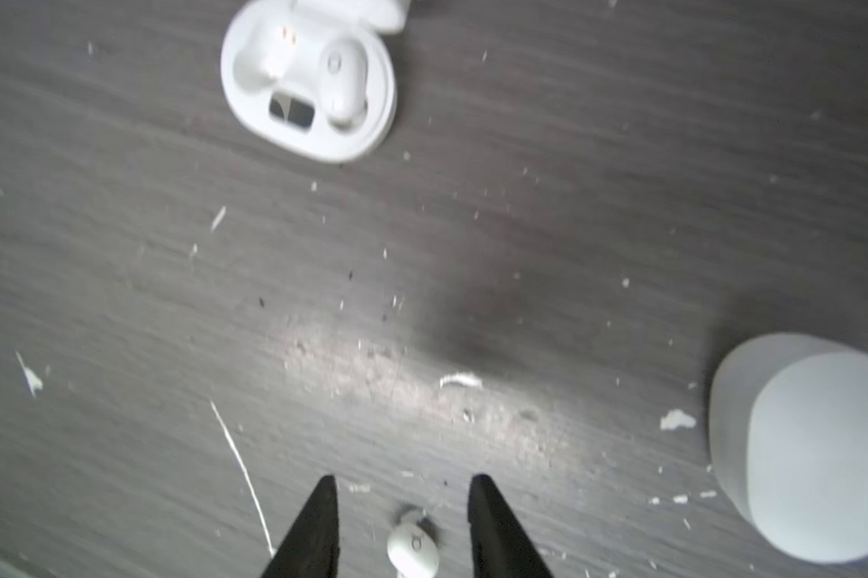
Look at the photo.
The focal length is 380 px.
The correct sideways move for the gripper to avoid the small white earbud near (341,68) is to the right.
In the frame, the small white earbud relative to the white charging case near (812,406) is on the left.
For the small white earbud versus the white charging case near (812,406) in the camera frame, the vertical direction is up.
